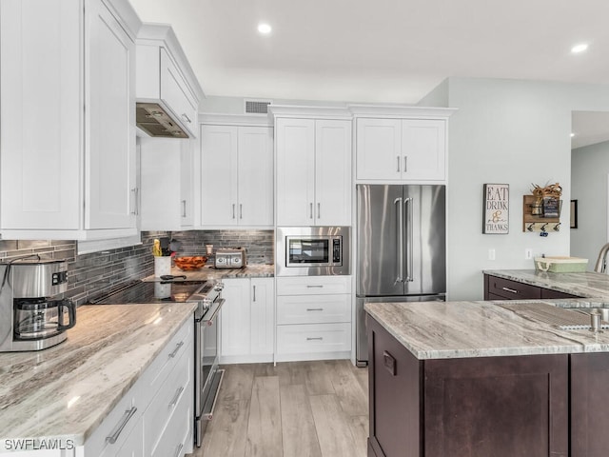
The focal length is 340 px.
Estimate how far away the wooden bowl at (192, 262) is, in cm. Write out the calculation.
Edges: (174, 262), (206, 261)
True size ≈ 33.5 cm
Size in pixels = √((206 − 174)² + (262 − 261)²) = 32 px
Distance from the camera = focal length × true size / size in pixels = 340 × 33.5 / 32 = 355.9 cm
